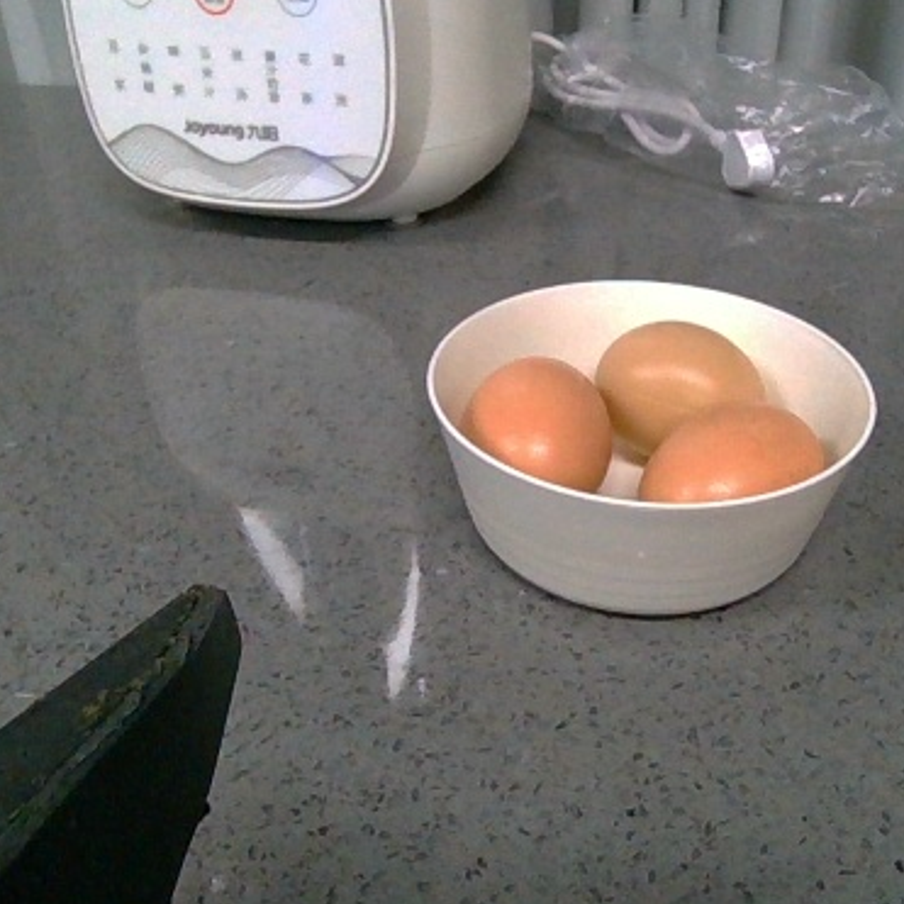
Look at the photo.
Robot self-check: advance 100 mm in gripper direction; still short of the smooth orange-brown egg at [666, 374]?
yes

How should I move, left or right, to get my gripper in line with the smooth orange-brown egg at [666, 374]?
right

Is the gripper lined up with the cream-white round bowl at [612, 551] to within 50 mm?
no

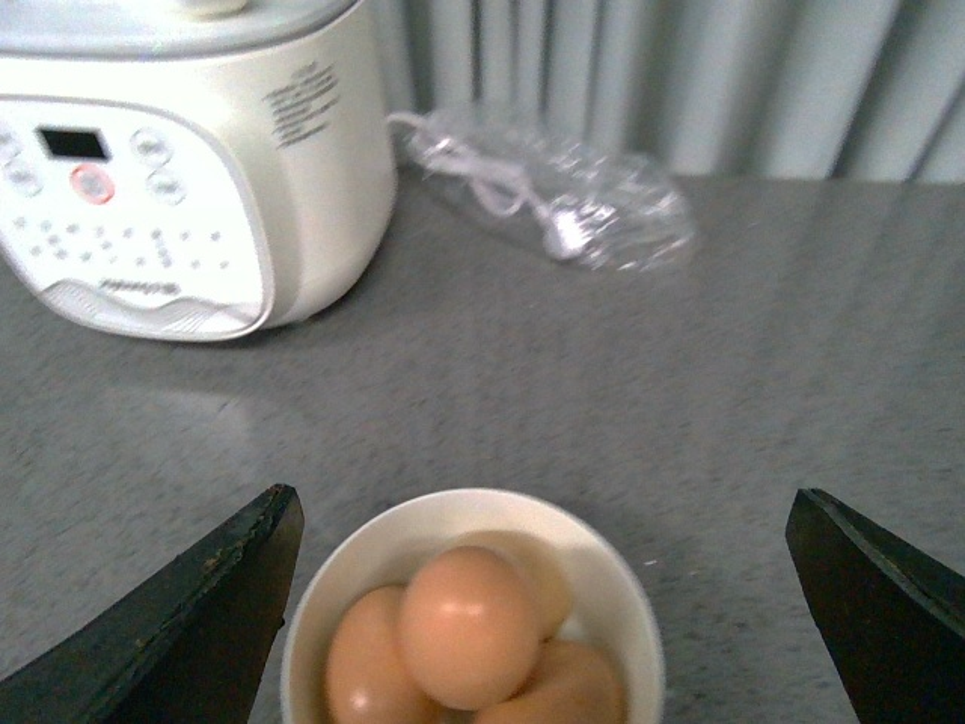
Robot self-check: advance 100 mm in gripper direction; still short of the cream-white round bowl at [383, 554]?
no

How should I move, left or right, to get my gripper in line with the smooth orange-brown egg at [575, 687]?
right

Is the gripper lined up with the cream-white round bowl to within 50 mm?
no

